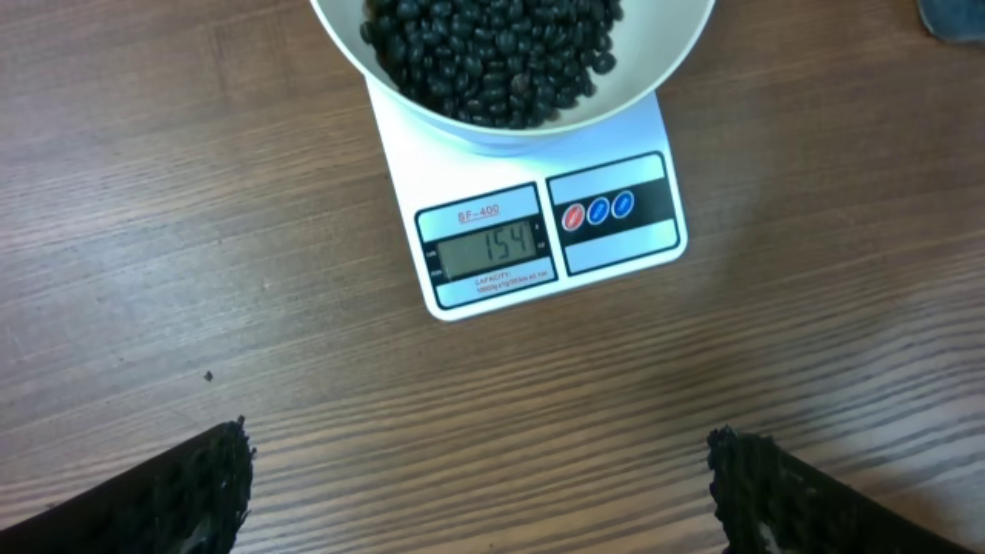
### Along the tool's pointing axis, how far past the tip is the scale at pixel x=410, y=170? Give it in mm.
191 mm

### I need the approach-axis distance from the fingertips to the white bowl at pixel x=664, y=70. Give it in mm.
139 mm

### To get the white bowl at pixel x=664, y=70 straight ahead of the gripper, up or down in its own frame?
up

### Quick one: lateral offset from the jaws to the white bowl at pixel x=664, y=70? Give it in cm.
6.6 cm right

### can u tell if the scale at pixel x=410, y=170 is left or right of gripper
left

